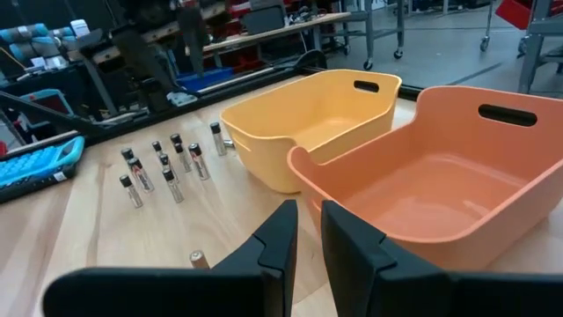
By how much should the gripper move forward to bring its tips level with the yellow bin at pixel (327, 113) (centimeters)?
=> about 34.5 centimeters
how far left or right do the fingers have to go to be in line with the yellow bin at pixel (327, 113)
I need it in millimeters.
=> 58 millimeters right
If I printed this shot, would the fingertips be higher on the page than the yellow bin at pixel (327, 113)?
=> nope
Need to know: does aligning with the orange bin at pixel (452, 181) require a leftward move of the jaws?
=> nope
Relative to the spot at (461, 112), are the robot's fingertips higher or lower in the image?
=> lower
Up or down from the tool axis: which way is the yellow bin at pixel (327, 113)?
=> down
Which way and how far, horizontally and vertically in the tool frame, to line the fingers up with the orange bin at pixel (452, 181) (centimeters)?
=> 15.6 centimeters right; 6.2 centimeters down
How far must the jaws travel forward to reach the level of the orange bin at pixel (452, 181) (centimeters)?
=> about 15.7 centimeters
